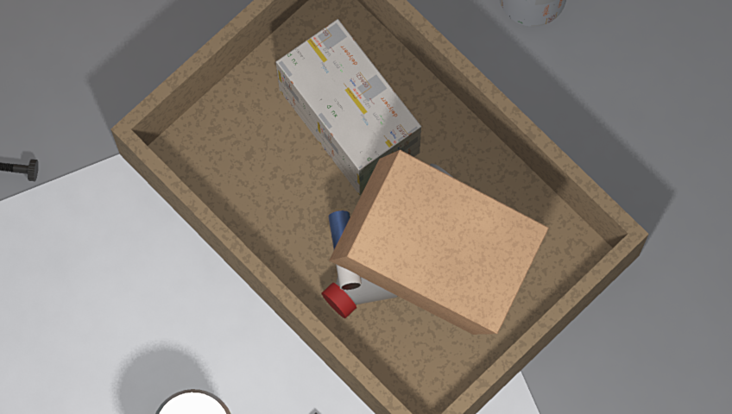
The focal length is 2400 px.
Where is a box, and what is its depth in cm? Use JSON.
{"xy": [438, 243], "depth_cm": 191.5}
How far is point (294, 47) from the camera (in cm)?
211.8
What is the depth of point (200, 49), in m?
2.042
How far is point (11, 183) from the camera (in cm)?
209.1
